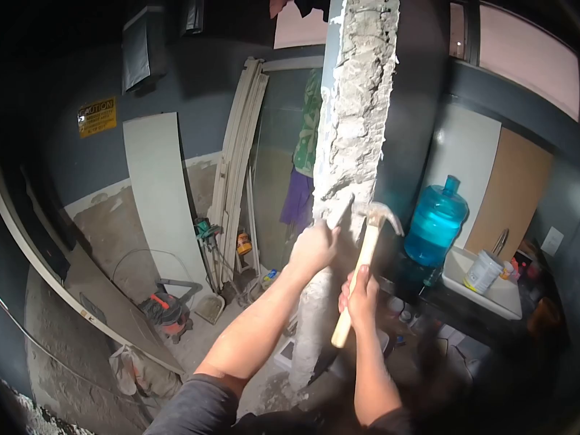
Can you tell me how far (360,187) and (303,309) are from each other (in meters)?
0.50

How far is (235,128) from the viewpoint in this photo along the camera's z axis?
1.74 m

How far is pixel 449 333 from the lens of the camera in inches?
47.25

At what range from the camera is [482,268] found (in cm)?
77.2

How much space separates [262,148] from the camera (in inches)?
83.98

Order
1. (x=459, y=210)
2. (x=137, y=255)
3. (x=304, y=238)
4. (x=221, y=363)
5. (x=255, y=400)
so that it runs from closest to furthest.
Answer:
(x=221, y=363) → (x=304, y=238) → (x=459, y=210) → (x=255, y=400) → (x=137, y=255)

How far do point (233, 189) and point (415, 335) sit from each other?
6.539 ft

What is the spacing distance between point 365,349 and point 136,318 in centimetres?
172.1

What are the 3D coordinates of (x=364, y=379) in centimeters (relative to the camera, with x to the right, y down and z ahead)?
(14.2, 32.0, 33.6)

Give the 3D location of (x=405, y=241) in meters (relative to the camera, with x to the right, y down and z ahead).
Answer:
(0.606, 0.122, 1.053)

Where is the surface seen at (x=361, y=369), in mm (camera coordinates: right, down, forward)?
(138, 300, 347)

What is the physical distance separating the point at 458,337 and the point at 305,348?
1317 mm

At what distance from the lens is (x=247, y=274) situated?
2.39 meters

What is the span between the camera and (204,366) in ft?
0.88

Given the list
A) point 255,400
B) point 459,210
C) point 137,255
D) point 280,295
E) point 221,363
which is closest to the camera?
point 221,363

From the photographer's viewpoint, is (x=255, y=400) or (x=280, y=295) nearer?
(x=280, y=295)

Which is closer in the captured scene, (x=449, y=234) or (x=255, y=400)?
(x=449, y=234)

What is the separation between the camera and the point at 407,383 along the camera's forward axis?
129.1 cm

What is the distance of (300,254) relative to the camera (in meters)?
0.41

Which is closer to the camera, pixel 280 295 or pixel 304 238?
pixel 280 295

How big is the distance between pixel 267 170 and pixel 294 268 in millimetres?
1860

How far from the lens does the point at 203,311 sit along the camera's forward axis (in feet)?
5.75

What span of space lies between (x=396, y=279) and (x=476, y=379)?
4.146 feet
